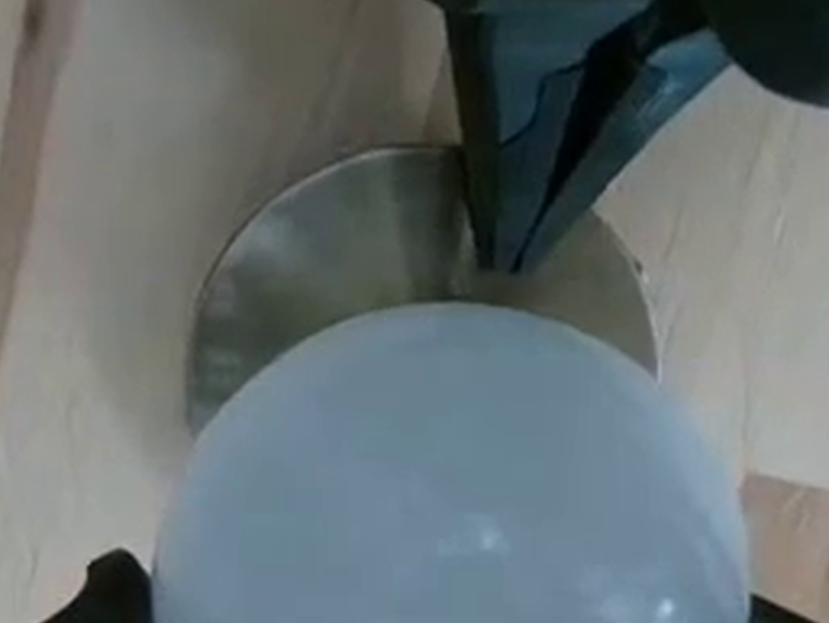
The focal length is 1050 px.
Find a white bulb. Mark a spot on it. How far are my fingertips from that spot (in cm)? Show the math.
Where the fingertips would meet: at (412, 609), depth: about 10.9 cm
White bulb: at (449, 563), depth: about 8.8 cm
Ahead = object depth - fingertip depth = 8.8 - 10.9 = -2.1 cm
Right of the fingertips: about 0.1 cm
Down from the fingertips: about -0.7 cm
Total distance = sqrt(ahead^2 + right^2 + down^2) = sqrt((-2.1)^2 + 0.1^2 + (-0.7)^2) = 2.2 cm
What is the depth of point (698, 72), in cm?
16.2
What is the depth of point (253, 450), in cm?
9.3
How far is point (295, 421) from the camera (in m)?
0.092
